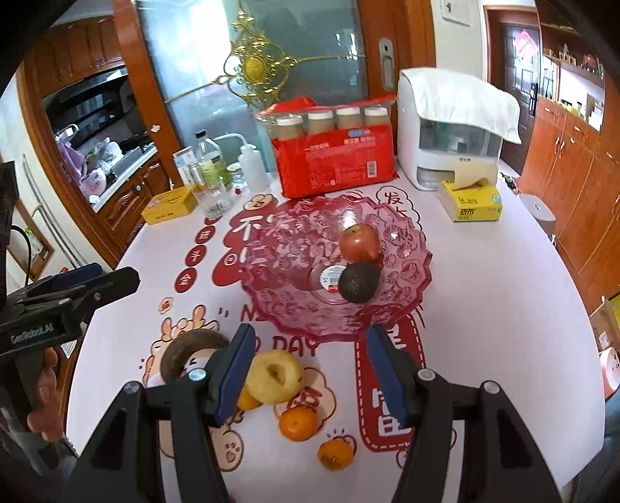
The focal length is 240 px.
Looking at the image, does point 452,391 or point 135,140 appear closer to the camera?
point 452,391

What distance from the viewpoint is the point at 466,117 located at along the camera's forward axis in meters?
0.328

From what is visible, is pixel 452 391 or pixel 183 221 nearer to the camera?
pixel 452 391

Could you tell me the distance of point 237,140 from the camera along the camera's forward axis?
0.578m

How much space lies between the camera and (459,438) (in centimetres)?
19.5

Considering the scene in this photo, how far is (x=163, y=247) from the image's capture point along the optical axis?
1.726 feet

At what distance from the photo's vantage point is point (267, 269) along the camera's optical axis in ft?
1.183

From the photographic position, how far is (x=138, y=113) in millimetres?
1395

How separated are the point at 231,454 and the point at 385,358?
28.3cm

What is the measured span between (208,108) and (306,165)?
39.4 cm

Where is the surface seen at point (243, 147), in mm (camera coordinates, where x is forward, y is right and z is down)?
(532, -171, -302)

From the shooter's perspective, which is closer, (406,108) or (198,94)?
(406,108)

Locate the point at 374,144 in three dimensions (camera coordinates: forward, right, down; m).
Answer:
(0.475, 0.144, -0.279)

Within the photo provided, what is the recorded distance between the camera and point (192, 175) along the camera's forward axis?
1.999 ft

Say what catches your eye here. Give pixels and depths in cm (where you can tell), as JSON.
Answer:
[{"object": "brown overripe banana", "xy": [185, 349], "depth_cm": 31.3}, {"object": "dark avocado", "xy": [359, 286], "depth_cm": 31.1}, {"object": "red apple", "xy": [359, 243], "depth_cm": 35.2}, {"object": "pink glass fruit bowl", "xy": [270, 293]}, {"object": "yellow pear", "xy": [276, 377], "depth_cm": 24.7}]

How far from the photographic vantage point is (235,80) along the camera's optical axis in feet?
1.580

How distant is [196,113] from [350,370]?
2.536 feet

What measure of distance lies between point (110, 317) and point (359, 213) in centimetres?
60.1
